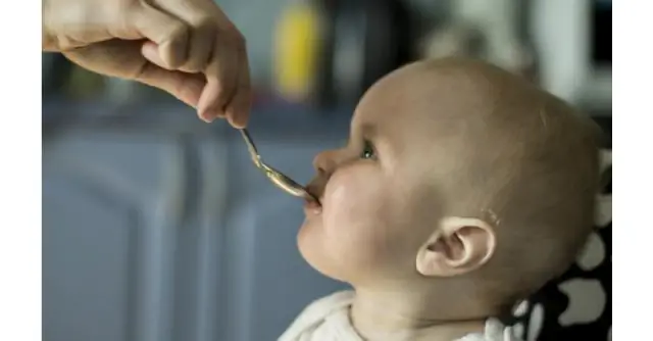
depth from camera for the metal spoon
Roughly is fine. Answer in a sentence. It's about 62 centimetres away.
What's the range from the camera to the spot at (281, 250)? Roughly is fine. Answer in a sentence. The spot at (281, 250) sits about 62 centimetres away.
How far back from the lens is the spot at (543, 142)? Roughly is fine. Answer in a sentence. Its depth is about 57 centimetres.
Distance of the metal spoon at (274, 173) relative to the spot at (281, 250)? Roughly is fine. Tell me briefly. Best guess: 4 centimetres.
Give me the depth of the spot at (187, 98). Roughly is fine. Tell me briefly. About 63 centimetres.
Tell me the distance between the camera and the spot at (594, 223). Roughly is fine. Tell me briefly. Somewhere near 60 centimetres.
